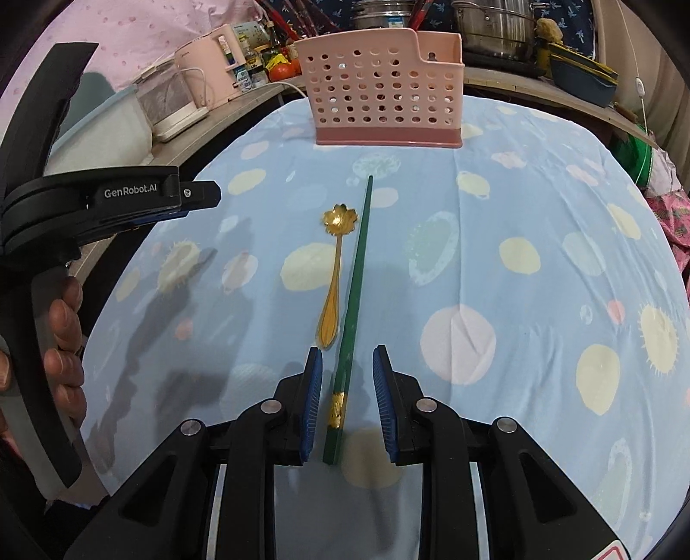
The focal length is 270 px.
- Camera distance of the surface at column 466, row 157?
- Approximately 24.2 centimetres
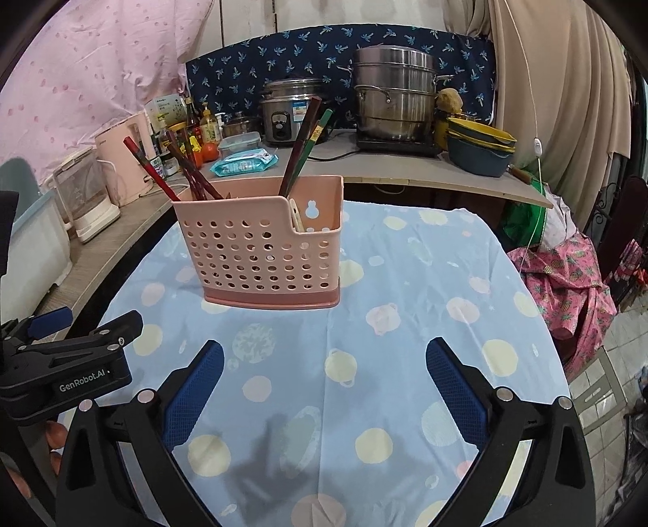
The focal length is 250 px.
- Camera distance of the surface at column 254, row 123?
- Approximately 91.7 centimetres
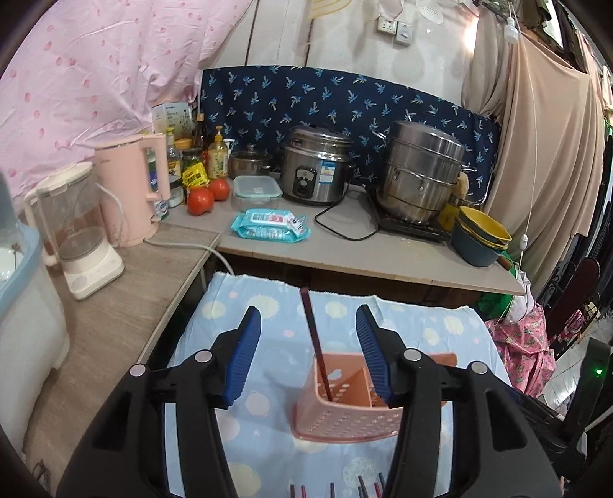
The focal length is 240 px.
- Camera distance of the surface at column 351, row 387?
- Approximately 24.5 centimetres
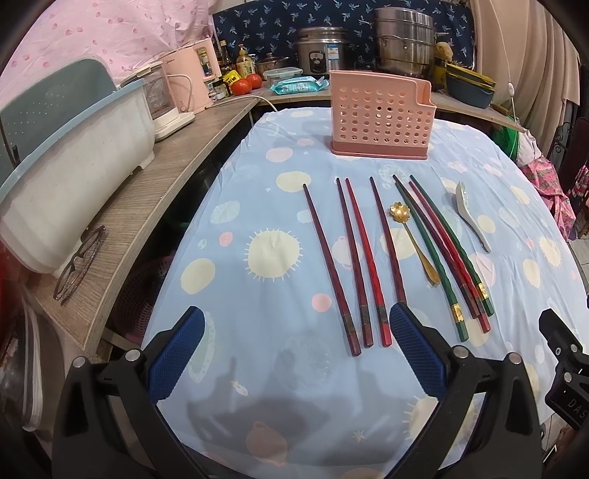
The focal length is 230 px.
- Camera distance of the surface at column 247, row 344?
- Approximately 18.6 centimetres
